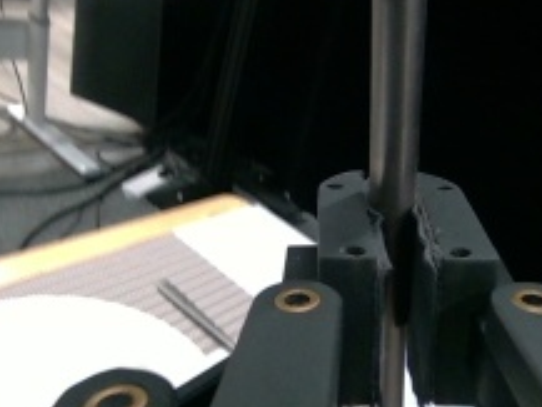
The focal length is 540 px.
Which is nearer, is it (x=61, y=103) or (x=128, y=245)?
(x=128, y=245)

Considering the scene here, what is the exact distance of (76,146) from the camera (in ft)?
6.613

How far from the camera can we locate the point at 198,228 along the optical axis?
58.2 cm

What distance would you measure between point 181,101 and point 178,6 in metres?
0.312

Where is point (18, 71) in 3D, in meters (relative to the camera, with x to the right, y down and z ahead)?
(-1.010, -0.535, 2.377)

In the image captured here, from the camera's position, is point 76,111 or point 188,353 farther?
point 76,111

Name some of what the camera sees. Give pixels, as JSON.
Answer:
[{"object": "thin metal utensil handle", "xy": [398, 76]}]

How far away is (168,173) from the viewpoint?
76.28 inches

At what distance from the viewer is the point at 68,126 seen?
2137 mm

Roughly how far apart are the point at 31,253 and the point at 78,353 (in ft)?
0.516

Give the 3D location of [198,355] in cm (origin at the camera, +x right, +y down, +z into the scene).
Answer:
(-4.8, 10.5, 37.8)

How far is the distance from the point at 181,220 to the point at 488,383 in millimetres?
531

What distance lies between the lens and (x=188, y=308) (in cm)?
46.6

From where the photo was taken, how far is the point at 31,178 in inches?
70.35

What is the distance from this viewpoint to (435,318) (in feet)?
0.260

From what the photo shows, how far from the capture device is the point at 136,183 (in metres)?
1.873

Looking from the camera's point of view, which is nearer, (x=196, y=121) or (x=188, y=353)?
(x=188, y=353)

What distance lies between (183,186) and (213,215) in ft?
4.180
